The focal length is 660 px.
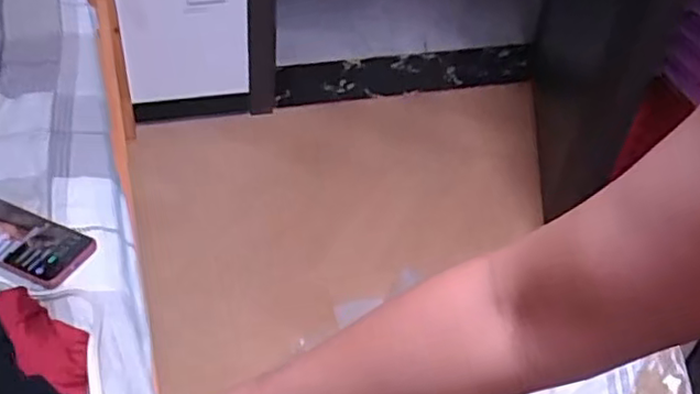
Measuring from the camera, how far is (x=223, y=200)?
1.435 metres

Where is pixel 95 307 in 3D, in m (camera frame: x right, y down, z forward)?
(-0.262, 0.114, 0.664)

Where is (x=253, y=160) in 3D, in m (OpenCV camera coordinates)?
(-0.227, -0.087, 1.544)

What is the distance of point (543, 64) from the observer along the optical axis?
6.625 ft

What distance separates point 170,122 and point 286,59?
1.676 ft

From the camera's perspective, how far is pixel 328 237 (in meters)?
1.397

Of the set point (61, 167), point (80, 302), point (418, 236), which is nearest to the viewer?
point (80, 302)

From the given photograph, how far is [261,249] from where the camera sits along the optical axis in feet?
4.351

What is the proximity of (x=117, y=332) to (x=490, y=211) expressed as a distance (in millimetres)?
1021

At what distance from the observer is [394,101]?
1856mm

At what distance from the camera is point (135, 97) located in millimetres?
1664

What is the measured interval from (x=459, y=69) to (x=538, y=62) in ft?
0.784

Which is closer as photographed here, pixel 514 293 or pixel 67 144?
pixel 514 293

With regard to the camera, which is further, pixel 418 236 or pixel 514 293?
pixel 418 236

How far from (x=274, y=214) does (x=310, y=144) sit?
10.40 inches

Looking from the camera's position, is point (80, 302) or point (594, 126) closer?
point (80, 302)

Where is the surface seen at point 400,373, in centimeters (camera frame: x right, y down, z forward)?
(3.0, 10.5, 39.0)

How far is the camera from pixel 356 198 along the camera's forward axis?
1500mm

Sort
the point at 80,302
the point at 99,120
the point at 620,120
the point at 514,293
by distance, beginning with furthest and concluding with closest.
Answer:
the point at 620,120 → the point at 99,120 → the point at 80,302 → the point at 514,293

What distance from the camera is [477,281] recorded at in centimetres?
37.0

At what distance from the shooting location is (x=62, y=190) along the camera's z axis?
0.806 meters

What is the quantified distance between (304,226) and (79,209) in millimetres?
661

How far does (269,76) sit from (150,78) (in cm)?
41.0
